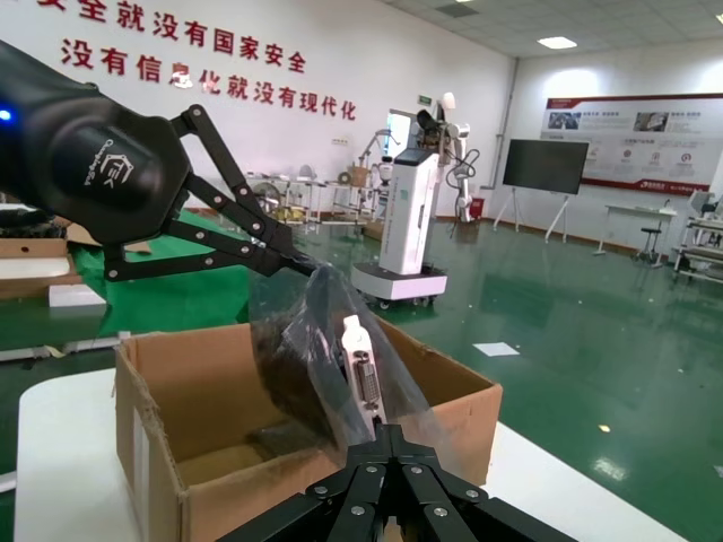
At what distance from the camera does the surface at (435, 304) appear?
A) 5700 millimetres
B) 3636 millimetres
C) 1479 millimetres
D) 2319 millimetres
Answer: B
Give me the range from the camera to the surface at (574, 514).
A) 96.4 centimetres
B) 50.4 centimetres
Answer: B
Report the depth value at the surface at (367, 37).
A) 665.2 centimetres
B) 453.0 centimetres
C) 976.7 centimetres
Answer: A
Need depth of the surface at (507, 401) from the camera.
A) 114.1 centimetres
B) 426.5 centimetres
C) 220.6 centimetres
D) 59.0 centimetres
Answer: C
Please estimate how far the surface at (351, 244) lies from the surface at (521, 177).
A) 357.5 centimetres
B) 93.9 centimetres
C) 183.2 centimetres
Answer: A
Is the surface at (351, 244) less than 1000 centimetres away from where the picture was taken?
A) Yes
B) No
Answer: A
